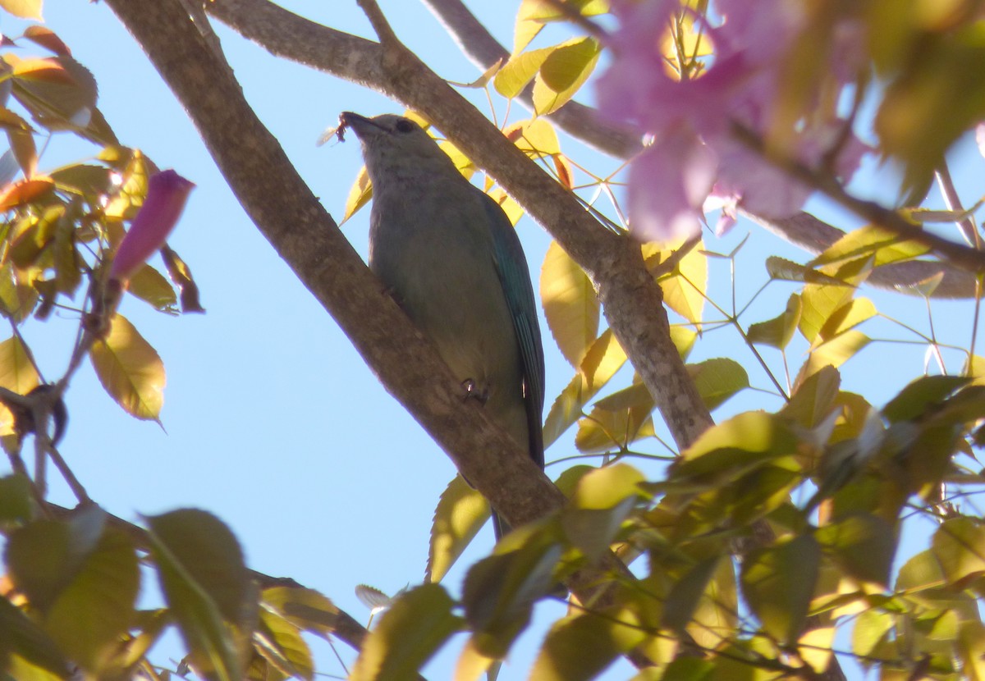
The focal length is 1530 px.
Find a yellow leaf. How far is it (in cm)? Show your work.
Location: (568, 303)
Edge pixels: (555, 241), (580, 360)
Size in pixels = √((580 - 555)² + (360 - 241)²) = 122 px
Physical size ≈ 3.8 cm
Distance = focal length · physical size / size in pixels = 1530 · 3.8 / 122 = 47.7 cm
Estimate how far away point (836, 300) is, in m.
0.405
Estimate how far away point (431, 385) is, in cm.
43.3
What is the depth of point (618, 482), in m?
0.305
